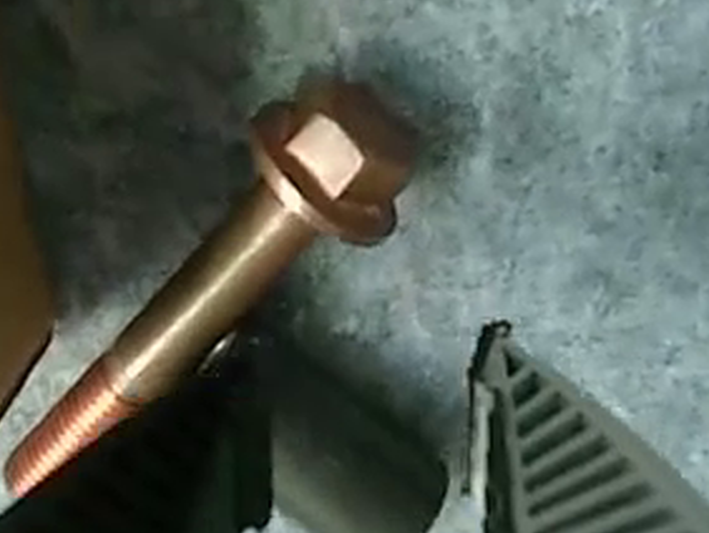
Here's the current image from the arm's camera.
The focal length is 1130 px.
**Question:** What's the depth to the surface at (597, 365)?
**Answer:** around 14.9 cm

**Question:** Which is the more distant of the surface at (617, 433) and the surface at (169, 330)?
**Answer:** the surface at (169, 330)

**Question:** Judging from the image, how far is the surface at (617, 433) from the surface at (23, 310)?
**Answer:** around 7.3 cm

